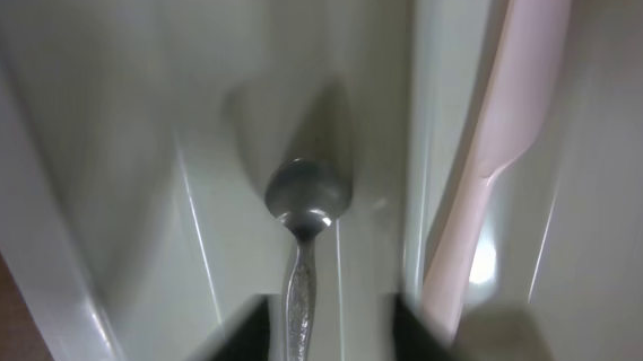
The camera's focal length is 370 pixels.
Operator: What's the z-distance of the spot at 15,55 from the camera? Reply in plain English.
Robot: 0.109 metres, roughly.
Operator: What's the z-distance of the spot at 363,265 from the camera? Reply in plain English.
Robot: 0.145 metres, roughly.
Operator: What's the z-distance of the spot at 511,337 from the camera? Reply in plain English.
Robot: 0.165 metres, roughly.
